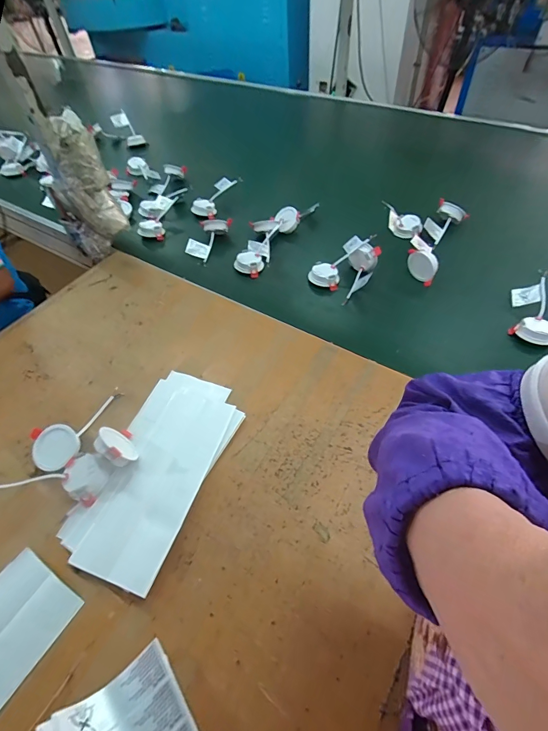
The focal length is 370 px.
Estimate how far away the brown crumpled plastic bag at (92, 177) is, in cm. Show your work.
Edge pixels: (52, 116), (110, 253)
Actual span ≈ 35.7 cm
Apparent span = √((110 - 52)² + (253 - 116)²) = 149 px
Distance from the camera = focal length × actual span / apparent span = 370 × 35.7 / 149 = 88.7 cm
